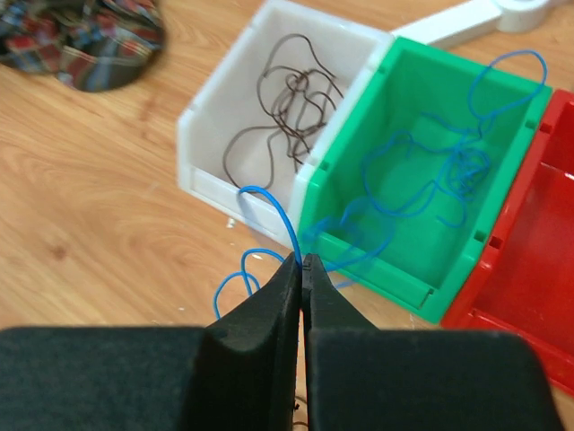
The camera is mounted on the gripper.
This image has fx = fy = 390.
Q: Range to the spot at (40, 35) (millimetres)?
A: 445 millimetres.
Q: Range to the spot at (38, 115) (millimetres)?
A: 456 millimetres.
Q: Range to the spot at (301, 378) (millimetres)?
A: 48 millimetres.
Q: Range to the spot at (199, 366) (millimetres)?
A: 36 millimetres.
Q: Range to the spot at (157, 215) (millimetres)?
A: 380 millimetres.
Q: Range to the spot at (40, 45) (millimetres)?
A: 444 millimetres.
